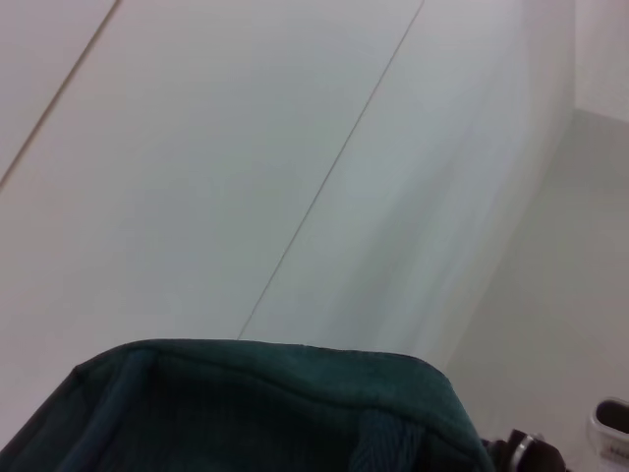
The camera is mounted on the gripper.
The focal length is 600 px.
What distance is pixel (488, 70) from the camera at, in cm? approximately 106.7 centimetres
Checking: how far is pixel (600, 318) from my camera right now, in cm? approximately 164.5 centimetres
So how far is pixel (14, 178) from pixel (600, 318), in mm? approximately 1602 millimetres
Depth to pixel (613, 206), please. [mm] approximately 1689 millimetres
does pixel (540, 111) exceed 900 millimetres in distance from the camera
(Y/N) Y
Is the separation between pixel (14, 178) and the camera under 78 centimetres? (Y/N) Y
